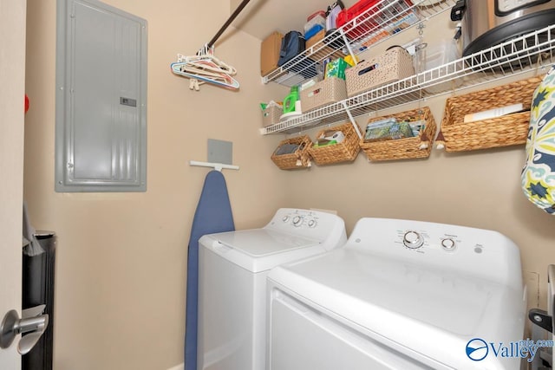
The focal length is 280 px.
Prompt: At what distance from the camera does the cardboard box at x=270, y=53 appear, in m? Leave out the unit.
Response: 1.828

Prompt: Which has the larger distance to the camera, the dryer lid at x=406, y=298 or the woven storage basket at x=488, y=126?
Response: woven storage basket

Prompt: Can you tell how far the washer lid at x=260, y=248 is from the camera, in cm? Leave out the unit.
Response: 121.2

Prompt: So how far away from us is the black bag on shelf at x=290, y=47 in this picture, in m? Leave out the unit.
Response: 1.685

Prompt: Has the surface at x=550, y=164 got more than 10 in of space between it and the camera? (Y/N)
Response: Y

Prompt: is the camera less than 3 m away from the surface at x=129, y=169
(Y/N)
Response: Y

